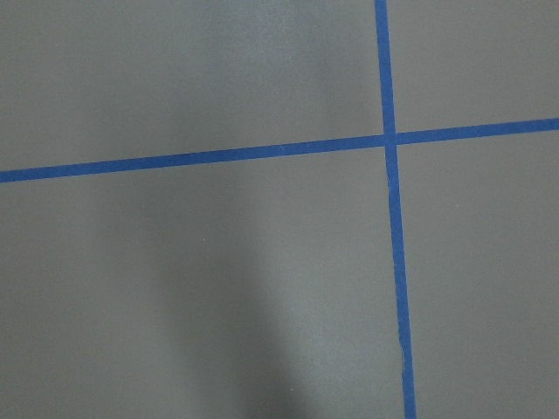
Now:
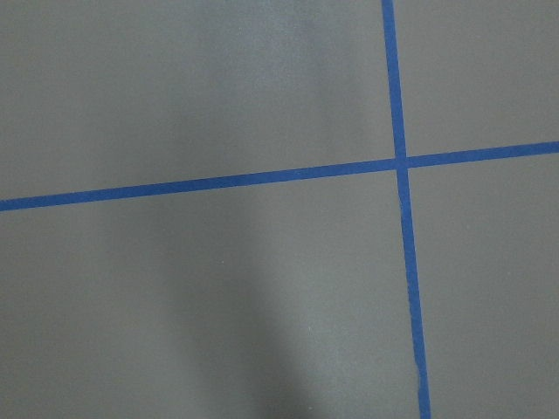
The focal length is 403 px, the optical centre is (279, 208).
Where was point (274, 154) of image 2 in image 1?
[261, 129]
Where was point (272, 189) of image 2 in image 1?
[258, 165]
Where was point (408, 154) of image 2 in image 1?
[397, 131]
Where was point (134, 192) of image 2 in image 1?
[120, 166]
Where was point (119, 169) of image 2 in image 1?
[104, 143]
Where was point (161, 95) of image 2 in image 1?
[147, 68]
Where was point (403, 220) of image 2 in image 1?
[391, 198]
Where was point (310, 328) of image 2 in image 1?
[294, 306]
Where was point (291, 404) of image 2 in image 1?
[274, 382]
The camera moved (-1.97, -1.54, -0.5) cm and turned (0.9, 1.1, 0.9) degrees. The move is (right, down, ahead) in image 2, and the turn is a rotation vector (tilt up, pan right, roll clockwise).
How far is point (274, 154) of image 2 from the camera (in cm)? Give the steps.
In image 1: (261, 129)
Lens distortion: small
Without the rotation = (261, 129) rotated by (-0.9, -1.1, -0.9) degrees = (252, 136)
Parallax in x = 252 - 274 = -22 px
Pixels from centre = 252 - 279 = -27 px
Depth = (focal length * move right - pixels from centre * move ahead) / parallax = (403 * (-1.97) - (-27) * (-0.5)) / (-22) = (-793.91 - 13.5) / (-22) = -807.41 / (-22) = 36.7 cm
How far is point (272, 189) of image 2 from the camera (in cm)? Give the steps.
In image 1: (258, 165)
Lens distortion: small
Without the rotation = (258, 165) rotated by (-0.9, -1.1, -0.9) degrees = (250, 172)
Parallax in x = 250 - 272 = -22 px
Pixels from centre = 250 - 279 = -29 px
Depth = (focal length * move right - pixels from centre * move ahead) / parallax = (403 * (-1.97) - (-29) * (-0.5)) / (-22) = (-793.91 - 14.5) / (-22) = -808.41 / (-22) = 36.7 cm
